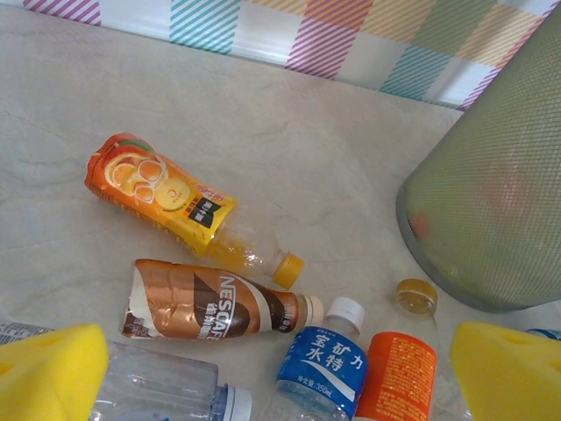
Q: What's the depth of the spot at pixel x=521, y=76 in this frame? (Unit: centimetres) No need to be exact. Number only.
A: 28
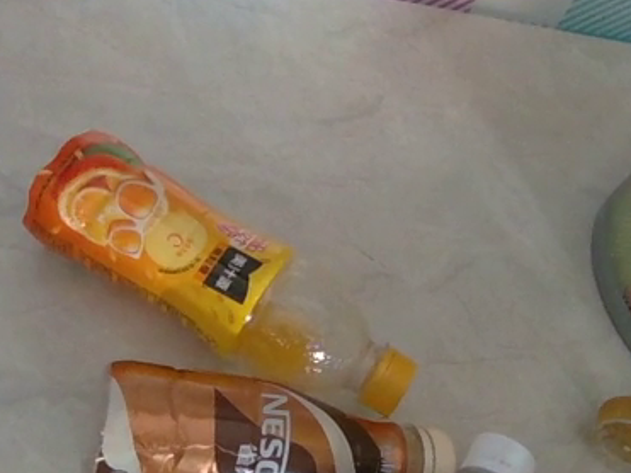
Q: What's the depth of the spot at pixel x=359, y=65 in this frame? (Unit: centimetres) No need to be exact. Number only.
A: 50
